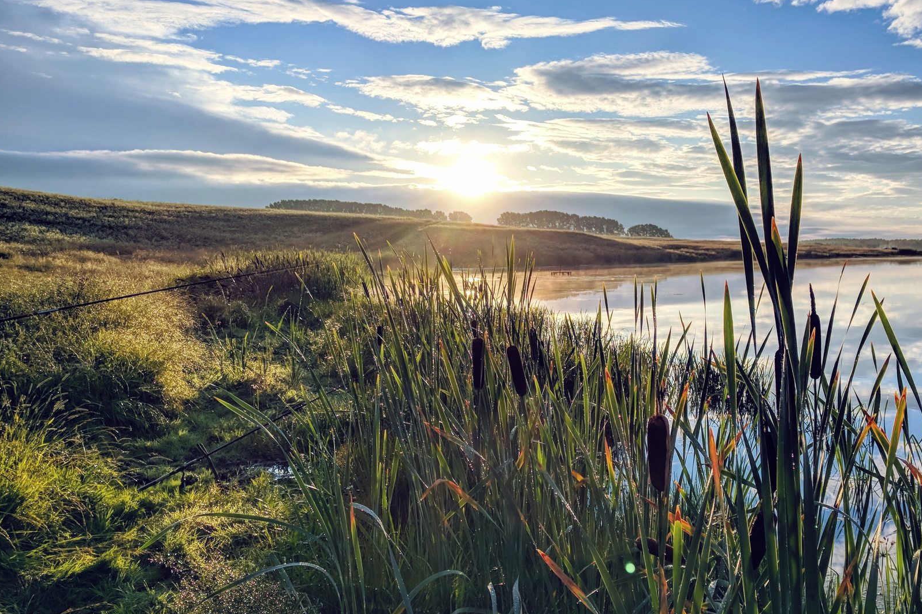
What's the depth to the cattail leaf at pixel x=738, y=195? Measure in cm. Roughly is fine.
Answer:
120
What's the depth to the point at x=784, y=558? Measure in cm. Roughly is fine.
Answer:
155
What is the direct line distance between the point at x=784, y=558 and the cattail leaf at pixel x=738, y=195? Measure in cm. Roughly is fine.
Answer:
76
